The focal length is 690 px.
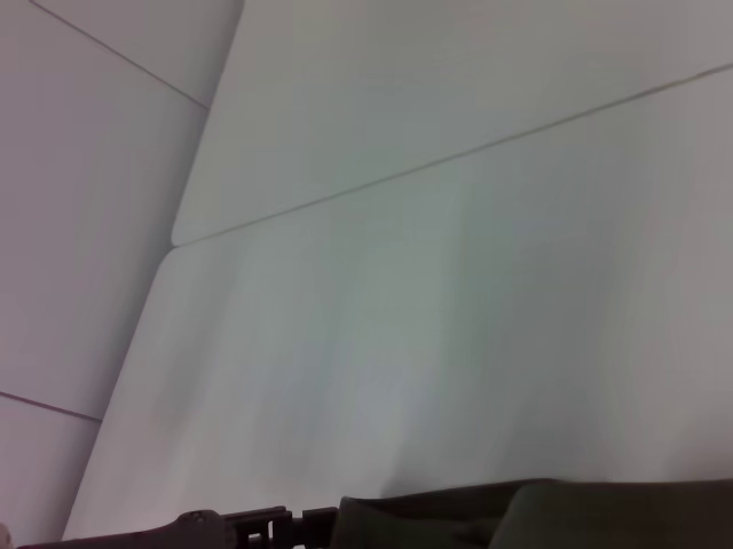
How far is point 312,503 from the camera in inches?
16.51

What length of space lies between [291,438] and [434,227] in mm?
169

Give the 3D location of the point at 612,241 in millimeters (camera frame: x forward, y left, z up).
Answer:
(329, -113, 17)

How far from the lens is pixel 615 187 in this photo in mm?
340

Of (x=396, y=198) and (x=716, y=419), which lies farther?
(x=396, y=198)

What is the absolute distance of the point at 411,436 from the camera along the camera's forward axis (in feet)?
1.24

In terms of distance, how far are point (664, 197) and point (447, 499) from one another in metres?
0.17

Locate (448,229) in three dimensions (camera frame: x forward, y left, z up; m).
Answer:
(0.422, -0.046, 0.029)

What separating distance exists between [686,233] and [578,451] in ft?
0.34

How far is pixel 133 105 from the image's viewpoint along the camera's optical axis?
2.605 ft

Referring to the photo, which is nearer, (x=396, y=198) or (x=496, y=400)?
(x=496, y=400)

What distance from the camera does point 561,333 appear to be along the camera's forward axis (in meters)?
0.33

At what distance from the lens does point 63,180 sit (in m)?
0.74

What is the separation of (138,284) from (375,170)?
0.39 metres

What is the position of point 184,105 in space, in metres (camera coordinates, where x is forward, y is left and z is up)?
(0.836, 0.226, 0.206)

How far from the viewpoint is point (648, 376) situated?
290 millimetres

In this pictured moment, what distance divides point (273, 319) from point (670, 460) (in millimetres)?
333

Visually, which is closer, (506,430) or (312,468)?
(506,430)

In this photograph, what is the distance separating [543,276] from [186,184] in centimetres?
57.1

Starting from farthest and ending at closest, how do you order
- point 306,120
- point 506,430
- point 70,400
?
point 70,400 → point 306,120 → point 506,430

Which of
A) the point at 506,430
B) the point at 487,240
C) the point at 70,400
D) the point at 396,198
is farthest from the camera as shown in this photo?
the point at 70,400

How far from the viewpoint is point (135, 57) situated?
2.628 ft

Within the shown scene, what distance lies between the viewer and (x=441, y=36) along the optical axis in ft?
1.67
